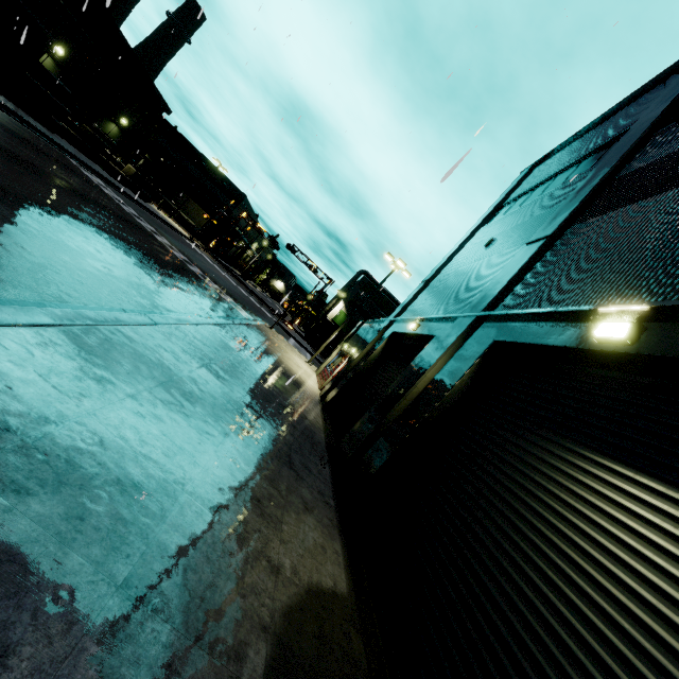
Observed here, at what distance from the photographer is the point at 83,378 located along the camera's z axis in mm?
3758

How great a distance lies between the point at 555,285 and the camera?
21.0ft

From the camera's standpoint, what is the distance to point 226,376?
773cm

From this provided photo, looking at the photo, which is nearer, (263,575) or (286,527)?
(263,575)

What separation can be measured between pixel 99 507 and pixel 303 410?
845 cm

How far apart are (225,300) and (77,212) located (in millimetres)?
10312

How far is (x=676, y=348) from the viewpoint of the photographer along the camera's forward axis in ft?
11.4

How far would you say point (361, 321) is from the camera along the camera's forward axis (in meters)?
24.0

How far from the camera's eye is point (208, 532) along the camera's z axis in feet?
10.7

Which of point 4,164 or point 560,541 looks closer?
point 560,541

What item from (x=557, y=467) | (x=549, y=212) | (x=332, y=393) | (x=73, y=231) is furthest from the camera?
(x=332, y=393)

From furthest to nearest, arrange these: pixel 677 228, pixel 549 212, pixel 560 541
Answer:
pixel 549 212 → pixel 677 228 → pixel 560 541

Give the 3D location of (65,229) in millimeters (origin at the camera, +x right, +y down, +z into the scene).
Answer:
(-6923, -2772, 8570)

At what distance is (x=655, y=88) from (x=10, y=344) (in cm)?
1670

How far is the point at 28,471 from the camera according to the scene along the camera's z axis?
7.94ft

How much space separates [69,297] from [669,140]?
39.4ft

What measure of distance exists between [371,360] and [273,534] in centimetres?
1090

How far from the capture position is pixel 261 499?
450 centimetres

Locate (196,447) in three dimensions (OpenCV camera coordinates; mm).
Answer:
(-1829, 1380, 4352)

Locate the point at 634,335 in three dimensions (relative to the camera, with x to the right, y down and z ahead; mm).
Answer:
(3437, -43, 3949)

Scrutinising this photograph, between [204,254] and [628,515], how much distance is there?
155 ft

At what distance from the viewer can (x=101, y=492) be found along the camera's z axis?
107 inches

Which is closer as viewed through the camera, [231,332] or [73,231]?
[73,231]
